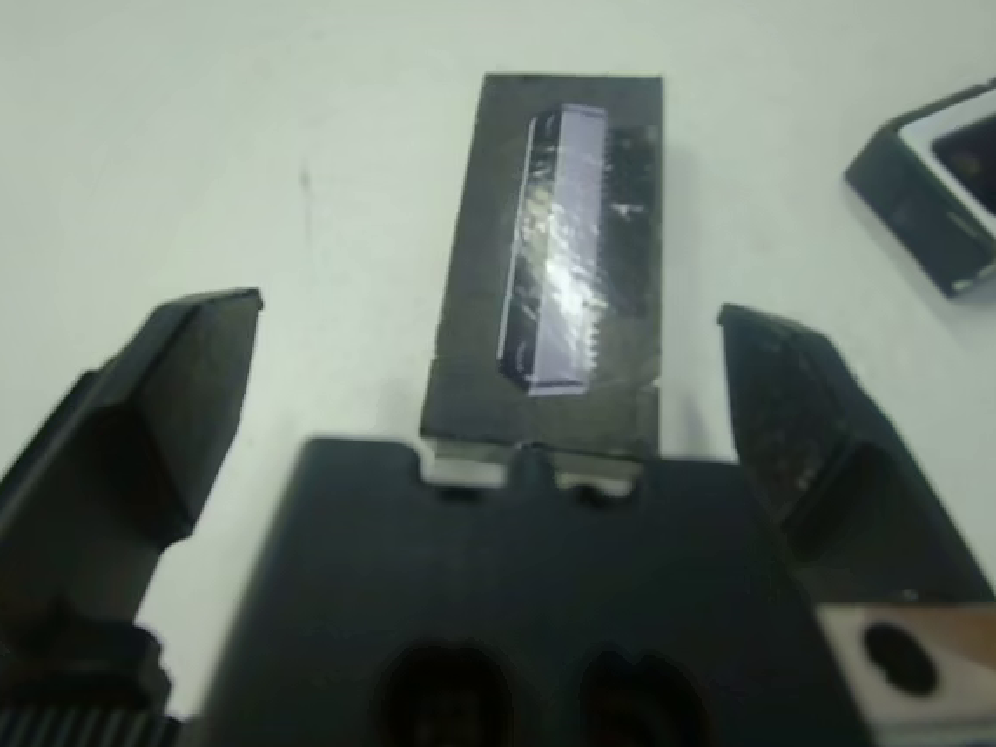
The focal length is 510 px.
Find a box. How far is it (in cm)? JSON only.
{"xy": [545, 361], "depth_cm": 11.5}
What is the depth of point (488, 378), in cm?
11.6
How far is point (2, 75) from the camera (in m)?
0.219
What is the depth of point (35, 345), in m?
0.163
